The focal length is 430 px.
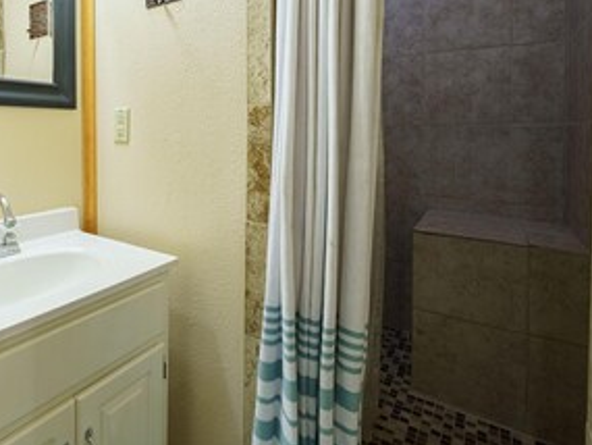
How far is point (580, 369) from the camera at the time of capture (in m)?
1.71

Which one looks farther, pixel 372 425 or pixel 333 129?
pixel 372 425

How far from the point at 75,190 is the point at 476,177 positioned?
1.71 meters

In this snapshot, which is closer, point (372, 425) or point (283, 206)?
point (283, 206)

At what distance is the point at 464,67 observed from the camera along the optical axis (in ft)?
6.65

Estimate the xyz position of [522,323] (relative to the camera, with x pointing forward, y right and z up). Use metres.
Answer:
(1.77, 0.73, -0.30)

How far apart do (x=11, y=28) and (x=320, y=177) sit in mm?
1012

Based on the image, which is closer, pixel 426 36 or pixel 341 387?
pixel 341 387

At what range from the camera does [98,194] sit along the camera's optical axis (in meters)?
1.41

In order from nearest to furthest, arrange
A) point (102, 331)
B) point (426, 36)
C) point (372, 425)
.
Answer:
point (102, 331) < point (372, 425) < point (426, 36)

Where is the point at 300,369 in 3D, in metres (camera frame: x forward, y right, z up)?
(1.14, -0.02, -0.33)

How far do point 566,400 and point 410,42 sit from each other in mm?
1494

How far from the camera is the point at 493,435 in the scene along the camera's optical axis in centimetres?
180

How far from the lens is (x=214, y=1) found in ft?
3.54

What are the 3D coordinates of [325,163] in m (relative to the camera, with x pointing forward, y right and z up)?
(1.03, 0.05, 0.15)

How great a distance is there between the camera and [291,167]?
40.4 inches

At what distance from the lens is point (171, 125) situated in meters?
1.22

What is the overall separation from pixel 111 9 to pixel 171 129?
48 cm

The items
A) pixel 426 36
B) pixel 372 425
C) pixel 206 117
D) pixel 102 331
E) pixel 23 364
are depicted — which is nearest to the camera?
pixel 23 364

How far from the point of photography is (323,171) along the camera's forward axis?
40.7 inches

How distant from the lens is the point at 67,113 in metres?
1.28

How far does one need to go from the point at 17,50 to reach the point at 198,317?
3.18 ft

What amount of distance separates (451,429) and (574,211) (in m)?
0.91
